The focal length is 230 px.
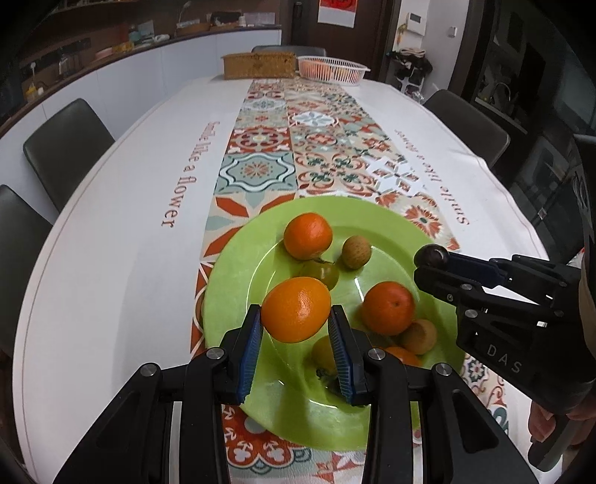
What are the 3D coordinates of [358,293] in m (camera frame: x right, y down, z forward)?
(0.053, 0.034, 0.186)

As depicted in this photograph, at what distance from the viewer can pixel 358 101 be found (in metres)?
0.514

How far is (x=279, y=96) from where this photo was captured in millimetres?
488

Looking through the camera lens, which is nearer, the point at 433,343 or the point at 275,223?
the point at 433,343

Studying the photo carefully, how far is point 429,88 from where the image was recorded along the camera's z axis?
131.7 cm

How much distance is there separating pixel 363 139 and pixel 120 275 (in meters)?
0.415

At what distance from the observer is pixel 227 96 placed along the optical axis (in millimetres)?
487

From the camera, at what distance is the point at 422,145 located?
1.278 feet

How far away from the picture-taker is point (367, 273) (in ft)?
0.647

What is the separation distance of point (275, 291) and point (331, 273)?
7.1cm

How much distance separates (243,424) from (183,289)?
12.3 centimetres

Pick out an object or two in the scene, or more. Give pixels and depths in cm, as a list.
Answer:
- orange [296, 315]: 10.5 cm
- patterned runner [283, 149]: 31.8 cm
- green plate [238, 261]: 18.1 cm
- white bench [123, 231]: 21.5 cm

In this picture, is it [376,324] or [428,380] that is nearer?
[428,380]

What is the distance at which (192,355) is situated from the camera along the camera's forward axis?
0.152m

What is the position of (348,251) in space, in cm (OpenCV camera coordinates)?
(4.4, -0.1, 18.8)

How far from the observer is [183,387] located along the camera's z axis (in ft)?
0.201

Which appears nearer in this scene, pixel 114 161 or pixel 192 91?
pixel 114 161

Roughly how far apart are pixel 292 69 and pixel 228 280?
80.0 cm
